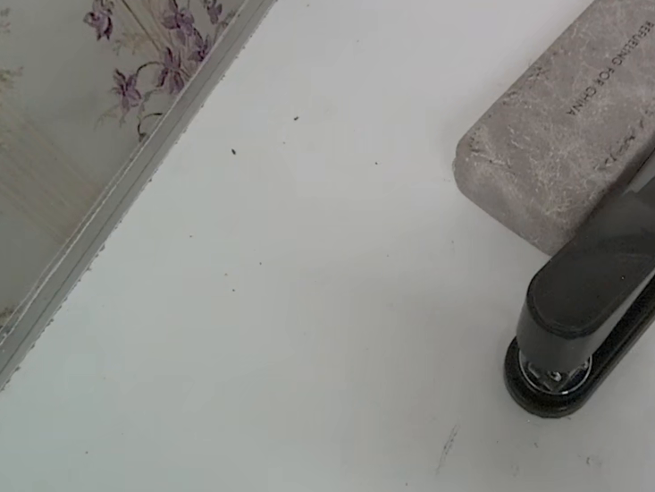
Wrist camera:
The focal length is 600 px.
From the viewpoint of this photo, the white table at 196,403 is 10.4 inches away.
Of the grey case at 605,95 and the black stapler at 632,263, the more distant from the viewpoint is the grey case.
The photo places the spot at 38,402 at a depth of 11.2 inches.
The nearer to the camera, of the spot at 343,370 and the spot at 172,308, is the spot at 343,370.
